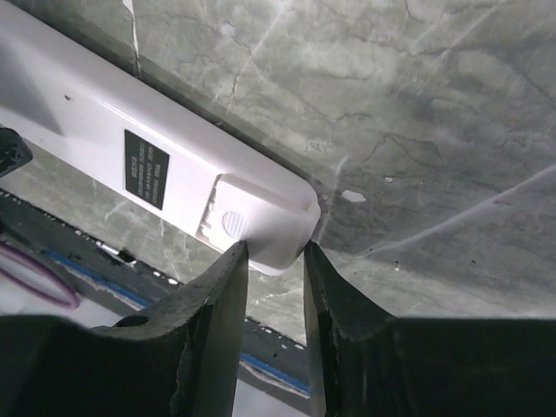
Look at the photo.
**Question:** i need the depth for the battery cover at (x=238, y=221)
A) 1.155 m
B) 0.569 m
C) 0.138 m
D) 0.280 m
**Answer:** C) 0.138 m

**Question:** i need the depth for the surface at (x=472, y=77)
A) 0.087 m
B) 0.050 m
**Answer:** A) 0.087 m

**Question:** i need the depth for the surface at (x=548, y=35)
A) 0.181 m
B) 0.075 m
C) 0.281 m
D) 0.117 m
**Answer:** B) 0.075 m

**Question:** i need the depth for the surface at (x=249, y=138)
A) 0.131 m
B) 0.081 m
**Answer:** A) 0.131 m

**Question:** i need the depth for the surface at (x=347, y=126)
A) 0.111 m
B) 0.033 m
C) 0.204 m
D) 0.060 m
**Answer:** A) 0.111 m

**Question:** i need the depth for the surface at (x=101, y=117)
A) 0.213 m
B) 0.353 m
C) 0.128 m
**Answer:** C) 0.128 m

